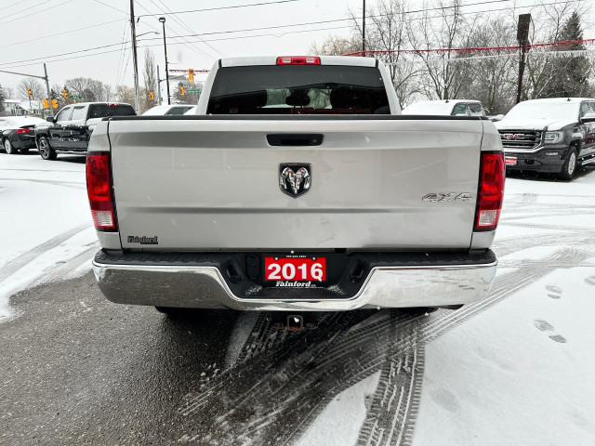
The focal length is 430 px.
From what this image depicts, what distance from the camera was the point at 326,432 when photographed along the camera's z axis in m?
2.22

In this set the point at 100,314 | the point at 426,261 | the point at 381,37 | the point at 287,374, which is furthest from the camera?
the point at 381,37

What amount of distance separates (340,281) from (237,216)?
664 mm

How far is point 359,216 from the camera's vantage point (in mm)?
2270

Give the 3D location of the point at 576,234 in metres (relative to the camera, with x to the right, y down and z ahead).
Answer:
(3.89, 0.16, 6.04)

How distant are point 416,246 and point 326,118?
2.72ft

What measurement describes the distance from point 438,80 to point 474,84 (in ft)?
16.8

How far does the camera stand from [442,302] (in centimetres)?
231

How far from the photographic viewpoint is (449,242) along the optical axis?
91.2 inches

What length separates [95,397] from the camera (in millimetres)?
2564

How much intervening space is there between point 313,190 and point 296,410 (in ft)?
4.01

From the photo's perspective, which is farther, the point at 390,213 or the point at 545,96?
the point at 545,96

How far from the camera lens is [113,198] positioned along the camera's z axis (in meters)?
2.30

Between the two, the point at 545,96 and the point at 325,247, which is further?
the point at 545,96

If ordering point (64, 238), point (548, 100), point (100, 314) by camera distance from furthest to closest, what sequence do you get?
point (548, 100) > point (64, 238) > point (100, 314)

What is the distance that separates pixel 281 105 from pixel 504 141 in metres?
8.58

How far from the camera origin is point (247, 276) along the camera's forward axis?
2410 mm

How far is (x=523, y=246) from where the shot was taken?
548 centimetres

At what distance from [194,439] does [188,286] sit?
2.53 ft

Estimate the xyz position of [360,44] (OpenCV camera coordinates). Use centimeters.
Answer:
(539, -1538, 3725)

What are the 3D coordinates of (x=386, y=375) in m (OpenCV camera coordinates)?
(0.56, 0.96, 2.73)

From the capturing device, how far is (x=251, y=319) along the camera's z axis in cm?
361

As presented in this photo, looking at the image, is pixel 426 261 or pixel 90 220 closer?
pixel 426 261
